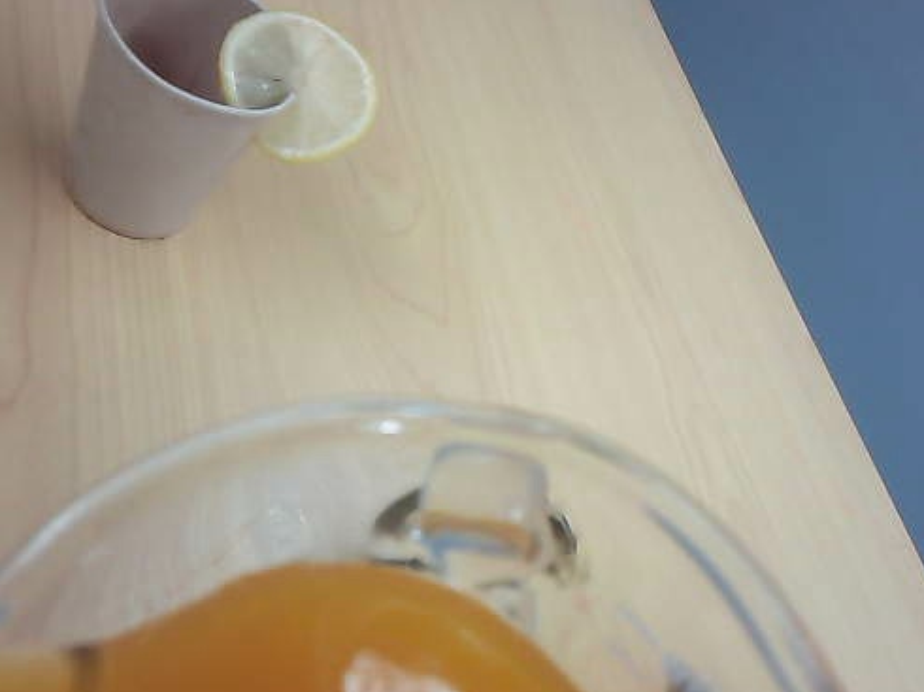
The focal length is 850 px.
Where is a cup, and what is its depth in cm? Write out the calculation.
Position in the image: (157, 136)
Endpoints: (84, 84), (270, 115)
Size in pixels = √((270 − 84)² + (115 − 84)²) = 189 px
Physical size ≈ 6.9 cm
Distance = focal length × physical size / size in pixels = 850 × 6.9 / 189 = 31.0 cm
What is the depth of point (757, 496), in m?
0.551
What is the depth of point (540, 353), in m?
0.492
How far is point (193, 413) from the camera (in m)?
0.344
